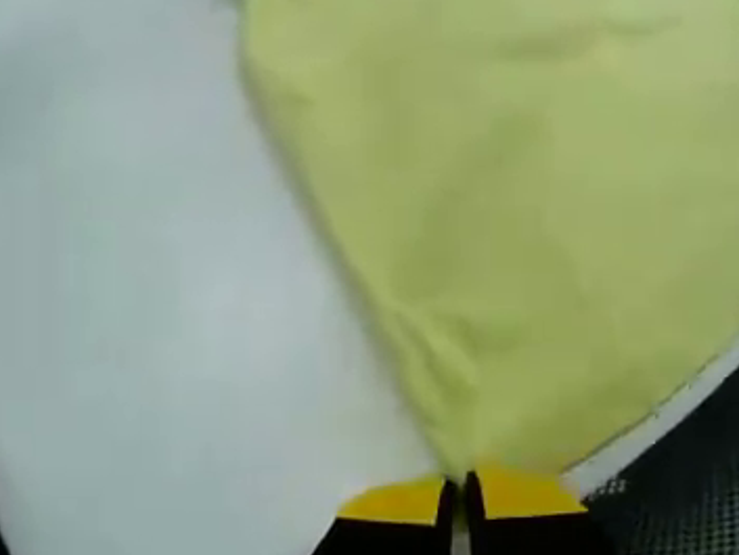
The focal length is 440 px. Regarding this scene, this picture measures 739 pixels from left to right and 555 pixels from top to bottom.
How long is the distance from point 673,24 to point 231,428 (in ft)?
0.89

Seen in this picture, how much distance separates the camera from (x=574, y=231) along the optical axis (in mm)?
139

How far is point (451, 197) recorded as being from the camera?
142 millimetres

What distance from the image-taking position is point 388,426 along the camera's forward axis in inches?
5.10

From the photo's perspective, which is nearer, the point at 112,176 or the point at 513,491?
the point at 513,491

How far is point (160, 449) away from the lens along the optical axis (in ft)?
0.43

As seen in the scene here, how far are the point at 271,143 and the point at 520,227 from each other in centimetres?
9.4

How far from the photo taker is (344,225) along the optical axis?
0.473ft

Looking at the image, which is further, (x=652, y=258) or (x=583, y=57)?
(x=583, y=57)

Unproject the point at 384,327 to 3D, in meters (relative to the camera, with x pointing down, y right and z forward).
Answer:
(0.015, 0.004, 0.135)

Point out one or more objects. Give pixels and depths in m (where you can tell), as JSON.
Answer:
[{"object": "table", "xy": [78, 277]}, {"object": "garment", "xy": [539, 172], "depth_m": 0.145}]

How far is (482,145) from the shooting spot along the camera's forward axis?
0.15 metres

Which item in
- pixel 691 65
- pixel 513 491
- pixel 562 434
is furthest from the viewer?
pixel 691 65

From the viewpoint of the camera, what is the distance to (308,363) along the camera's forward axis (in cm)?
13.6

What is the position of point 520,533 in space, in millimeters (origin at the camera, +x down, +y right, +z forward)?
(53, 28, 77)

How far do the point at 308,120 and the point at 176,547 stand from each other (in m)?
0.16

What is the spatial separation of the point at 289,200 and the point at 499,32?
112 mm

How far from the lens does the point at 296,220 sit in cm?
14.8
